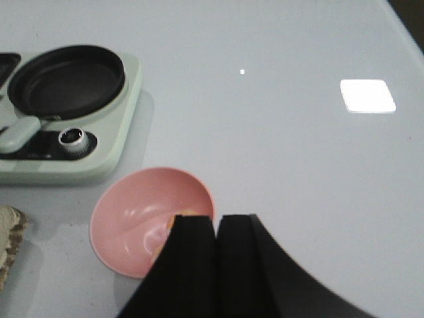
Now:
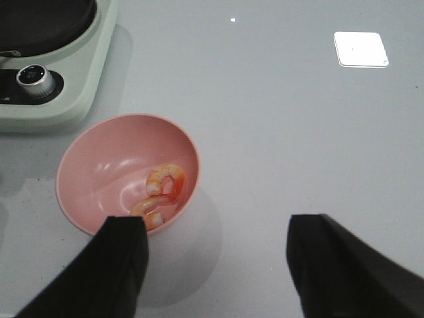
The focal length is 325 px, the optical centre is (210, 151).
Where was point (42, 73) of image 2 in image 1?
[80, 134]
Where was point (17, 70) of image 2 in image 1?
[58, 132]
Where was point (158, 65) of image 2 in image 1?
[175, 123]
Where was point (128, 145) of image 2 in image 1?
[151, 193]
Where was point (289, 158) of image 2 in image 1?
[294, 203]
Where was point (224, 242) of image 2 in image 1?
hidden
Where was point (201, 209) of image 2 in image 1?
hidden
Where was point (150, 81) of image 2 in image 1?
[169, 137]
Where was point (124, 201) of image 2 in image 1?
[147, 244]
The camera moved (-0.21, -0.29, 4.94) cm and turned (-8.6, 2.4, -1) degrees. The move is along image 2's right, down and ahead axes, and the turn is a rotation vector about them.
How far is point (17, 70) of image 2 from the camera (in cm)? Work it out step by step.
Match in image 1: (58, 132)
Lens distortion: small
Without the rotation = (58, 132) rotated by (8.6, -2.4, 1) degrees = (38, 78)
Shift in x = 38 - 17 = 21 px
Pixels from centre = 38 - 210 = -172 px
Depth = (focal length * move right - pixels from centre * move ahead) / shift = (325 * (-0.21) - (-172) * 4.94) / 21 = (-68.25 - (-849.68)) / 21 = 781.43 / 21 = 37.2 cm
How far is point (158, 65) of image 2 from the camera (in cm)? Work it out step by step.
Match in image 1: (175, 123)
Lens distortion: small
Without the rotation = (175, 123) rotated by (8.6, -2.4, 1) degrees = (161, 72)
Shift in y = 72 - 65 = 7 px, too small to triangulate
Depth ~ 46.5 cm
